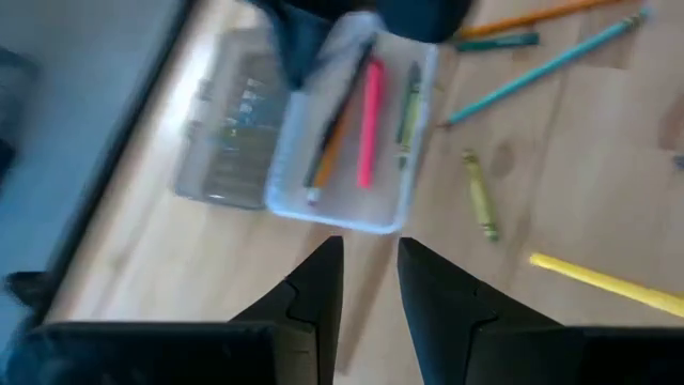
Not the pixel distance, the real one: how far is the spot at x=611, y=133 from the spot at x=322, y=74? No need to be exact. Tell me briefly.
Roughly 1 ft.
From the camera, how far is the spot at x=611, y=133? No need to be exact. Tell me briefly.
Approximately 1 ft.
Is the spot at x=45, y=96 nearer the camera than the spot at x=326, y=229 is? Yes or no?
No.
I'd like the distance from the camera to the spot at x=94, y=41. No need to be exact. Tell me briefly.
I'd estimate 7 ft.
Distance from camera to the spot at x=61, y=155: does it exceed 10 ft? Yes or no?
No.
